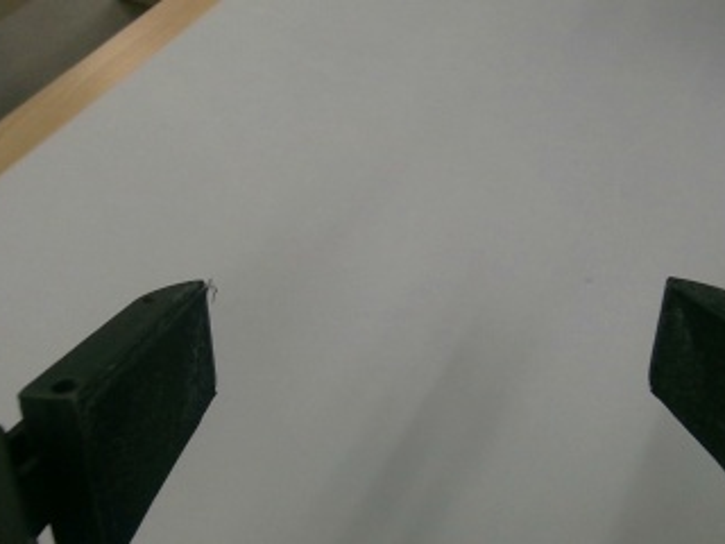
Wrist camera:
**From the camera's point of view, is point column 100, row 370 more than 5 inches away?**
No

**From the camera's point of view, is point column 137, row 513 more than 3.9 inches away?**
No

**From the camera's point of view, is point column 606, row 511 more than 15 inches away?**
No

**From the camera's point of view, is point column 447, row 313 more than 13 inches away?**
No

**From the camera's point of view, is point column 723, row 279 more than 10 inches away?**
No

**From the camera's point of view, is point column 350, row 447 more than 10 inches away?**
No

